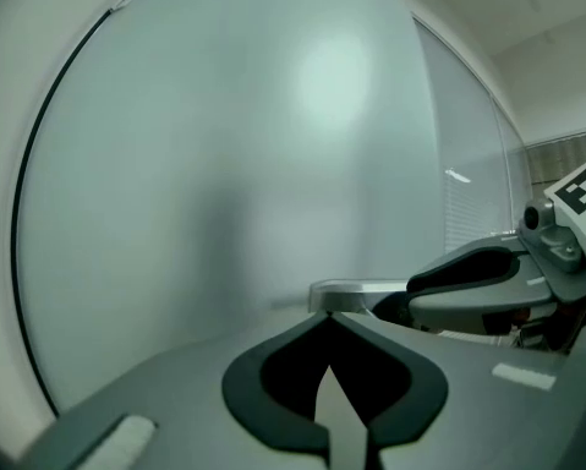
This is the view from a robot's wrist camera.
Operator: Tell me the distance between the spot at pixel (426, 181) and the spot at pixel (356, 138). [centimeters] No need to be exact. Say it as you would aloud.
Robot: Twenty-six centimetres.
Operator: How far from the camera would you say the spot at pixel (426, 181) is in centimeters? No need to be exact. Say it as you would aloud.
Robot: Forty-one centimetres.
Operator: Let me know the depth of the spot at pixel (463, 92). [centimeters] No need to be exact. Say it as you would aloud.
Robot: Fifty-five centimetres.
